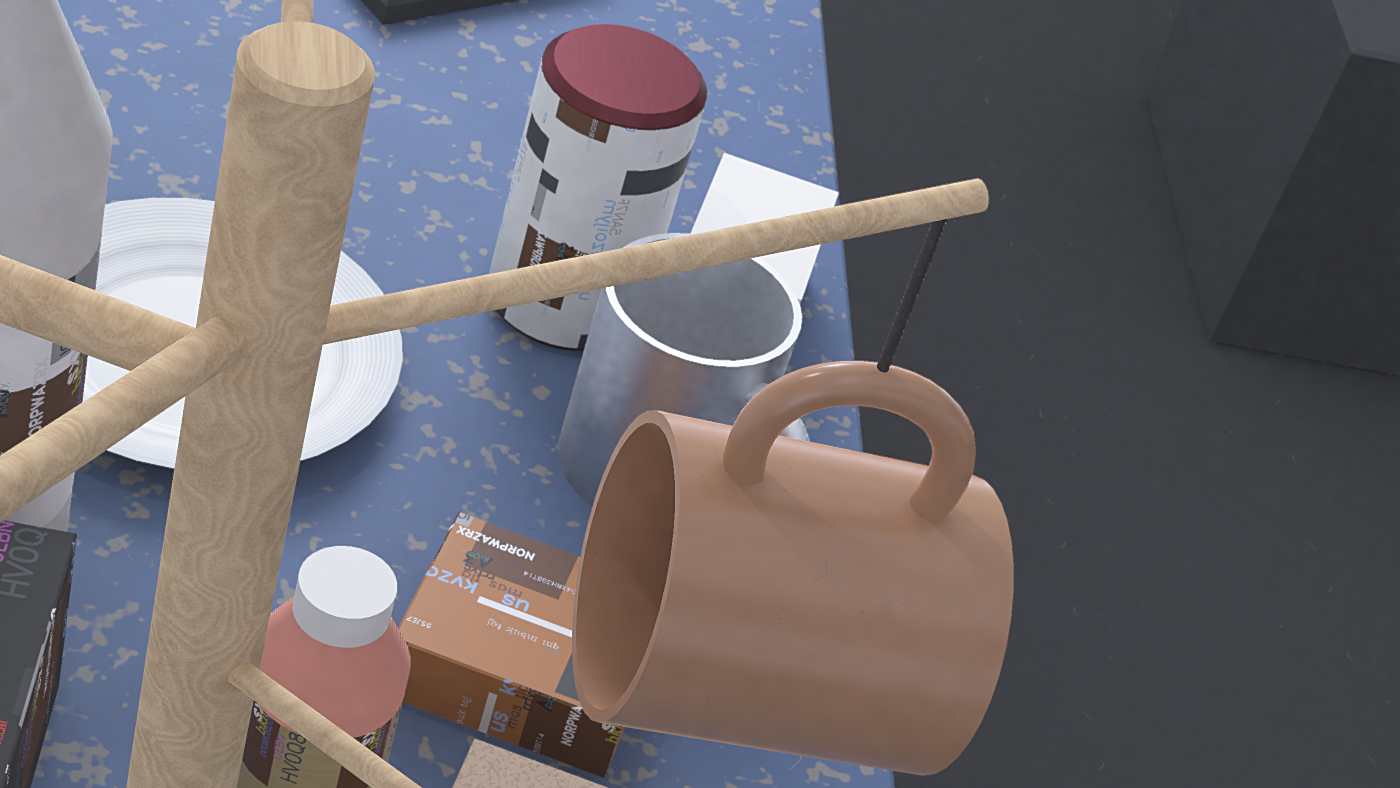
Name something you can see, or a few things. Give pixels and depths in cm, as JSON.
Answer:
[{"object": "can", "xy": [596, 162], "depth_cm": 98.5}, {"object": "box", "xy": [503, 644], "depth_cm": 88.3}]

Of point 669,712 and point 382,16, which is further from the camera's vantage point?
point 382,16

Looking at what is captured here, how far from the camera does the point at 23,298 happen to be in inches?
18.80

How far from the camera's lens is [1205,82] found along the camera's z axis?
2.661m

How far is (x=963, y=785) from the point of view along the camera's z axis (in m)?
2.013

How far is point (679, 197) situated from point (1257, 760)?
114.0cm

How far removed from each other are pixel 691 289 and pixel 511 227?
8.3 cm

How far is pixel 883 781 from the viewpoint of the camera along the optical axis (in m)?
0.919

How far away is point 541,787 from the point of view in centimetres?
83.3

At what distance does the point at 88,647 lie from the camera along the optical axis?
0.876m

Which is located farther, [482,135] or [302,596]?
[482,135]

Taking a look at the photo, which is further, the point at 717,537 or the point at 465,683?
the point at 465,683

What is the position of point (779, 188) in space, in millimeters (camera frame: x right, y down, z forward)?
(34, -87, 1088)

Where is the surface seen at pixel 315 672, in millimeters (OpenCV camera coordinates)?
(-116, 84, 777)

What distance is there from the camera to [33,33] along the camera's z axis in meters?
0.738

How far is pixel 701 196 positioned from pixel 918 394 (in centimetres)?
59.5

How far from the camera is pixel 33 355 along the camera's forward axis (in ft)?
2.614

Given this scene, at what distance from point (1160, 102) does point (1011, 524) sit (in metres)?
0.722
